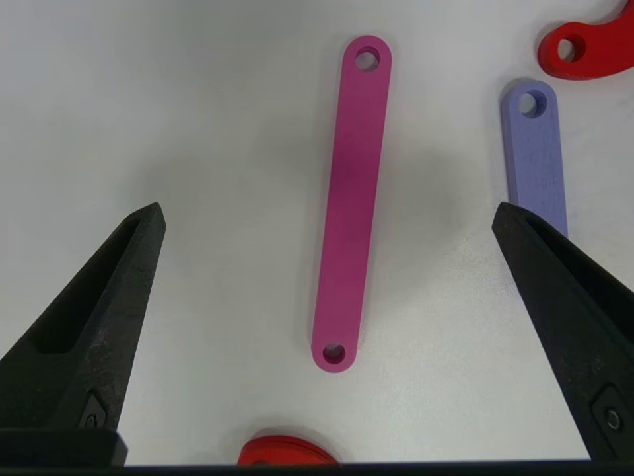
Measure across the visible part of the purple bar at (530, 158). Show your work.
Real size ≈ 2.0 cm
Edges: (505, 160), (561, 156)
Size in pixels = √((561 - 505)² + (160 - 156)²) = 56 px
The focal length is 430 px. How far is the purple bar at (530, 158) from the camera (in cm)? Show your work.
Distance = focal length × real size / size in pixels = 430 × 2.0 / 56 = 15.4 cm
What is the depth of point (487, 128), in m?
0.164
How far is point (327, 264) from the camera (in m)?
0.165
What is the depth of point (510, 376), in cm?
17.7
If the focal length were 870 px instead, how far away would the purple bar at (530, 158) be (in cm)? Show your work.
Distance = focal length × real size / size in pixels = 870 × 2.0 / 56 = 31.1 cm
